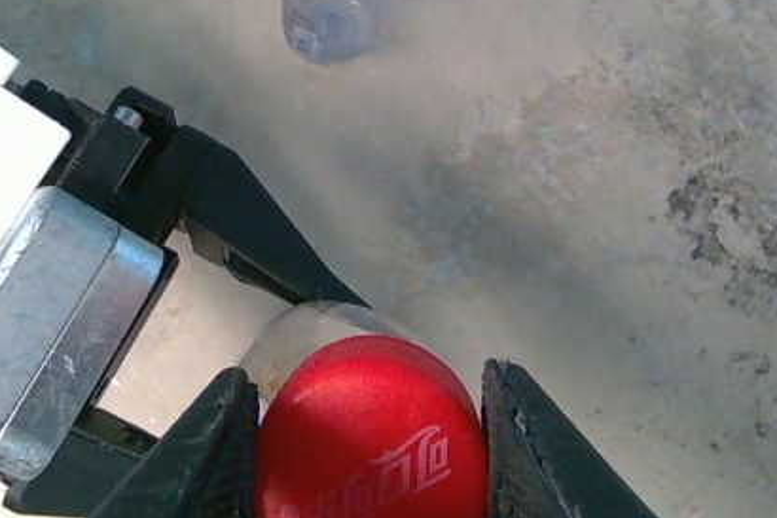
The distance from the fingertips to the bright red cap is 0.012 meters.
